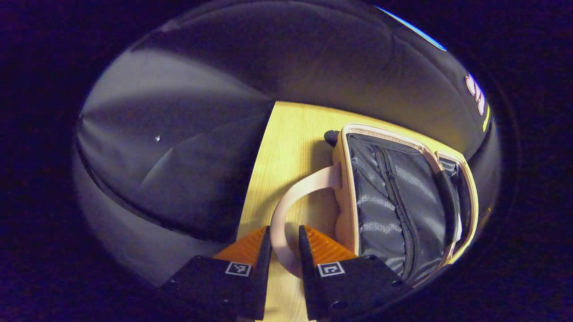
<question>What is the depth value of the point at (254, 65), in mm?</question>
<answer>~203 mm</answer>
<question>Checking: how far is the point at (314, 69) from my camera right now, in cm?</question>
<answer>~21 cm</answer>
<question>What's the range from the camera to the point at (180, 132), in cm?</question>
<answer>~25 cm</answer>
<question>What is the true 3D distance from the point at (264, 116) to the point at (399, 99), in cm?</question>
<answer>~36 cm</answer>
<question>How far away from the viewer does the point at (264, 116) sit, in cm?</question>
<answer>~37 cm</answer>
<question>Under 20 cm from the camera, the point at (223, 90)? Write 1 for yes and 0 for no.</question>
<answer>0</answer>
